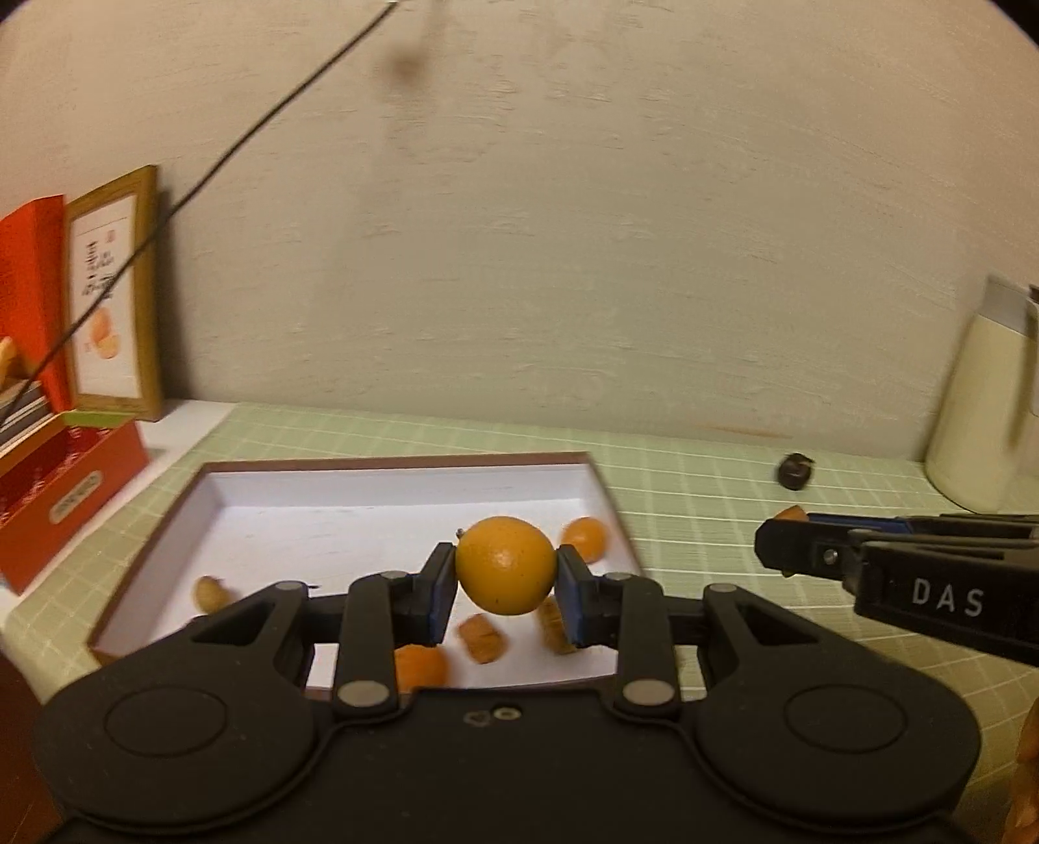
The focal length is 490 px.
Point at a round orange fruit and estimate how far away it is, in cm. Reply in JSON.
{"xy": [505, 565], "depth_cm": 13.6}
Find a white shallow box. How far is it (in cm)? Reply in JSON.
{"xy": [273, 500], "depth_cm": 37.4}
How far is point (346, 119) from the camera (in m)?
0.41
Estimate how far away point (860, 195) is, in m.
0.37
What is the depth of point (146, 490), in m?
0.39
